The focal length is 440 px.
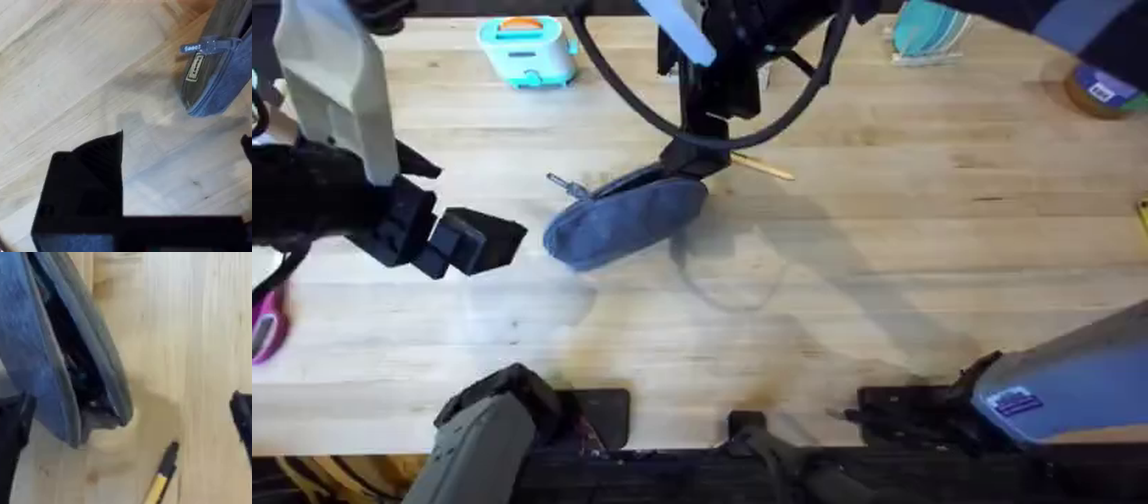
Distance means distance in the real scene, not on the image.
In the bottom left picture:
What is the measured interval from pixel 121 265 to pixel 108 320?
0.051 metres

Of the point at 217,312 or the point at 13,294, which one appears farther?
the point at 217,312

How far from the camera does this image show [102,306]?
1.288 feet

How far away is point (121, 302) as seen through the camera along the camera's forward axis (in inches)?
15.62

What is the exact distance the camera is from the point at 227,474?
0.427 metres

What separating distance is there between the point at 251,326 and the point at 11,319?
0.771ft

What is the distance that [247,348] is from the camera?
1.409ft

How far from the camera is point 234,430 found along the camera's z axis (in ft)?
1.405

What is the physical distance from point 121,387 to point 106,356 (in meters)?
0.029

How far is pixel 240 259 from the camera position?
0.425 metres

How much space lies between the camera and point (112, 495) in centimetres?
39.9

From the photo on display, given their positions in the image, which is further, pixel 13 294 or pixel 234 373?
pixel 234 373

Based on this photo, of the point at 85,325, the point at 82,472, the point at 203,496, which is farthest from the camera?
the point at 203,496

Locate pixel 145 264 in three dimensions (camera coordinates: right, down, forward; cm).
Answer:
(1.8, -10.5, 40.1)

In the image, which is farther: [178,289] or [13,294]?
[178,289]

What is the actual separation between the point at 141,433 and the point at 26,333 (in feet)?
0.486

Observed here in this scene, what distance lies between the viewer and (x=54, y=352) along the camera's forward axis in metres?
0.311

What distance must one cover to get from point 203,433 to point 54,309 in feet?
0.648

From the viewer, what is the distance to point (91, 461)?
0.393m

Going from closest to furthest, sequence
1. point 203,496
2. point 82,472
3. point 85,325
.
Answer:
1. point 85,325
2. point 82,472
3. point 203,496

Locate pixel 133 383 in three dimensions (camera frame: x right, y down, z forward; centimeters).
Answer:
(0.7, 0.5, 40.1)

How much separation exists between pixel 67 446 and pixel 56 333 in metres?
0.117

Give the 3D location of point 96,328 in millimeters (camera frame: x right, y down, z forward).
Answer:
(-20, -34, 302)
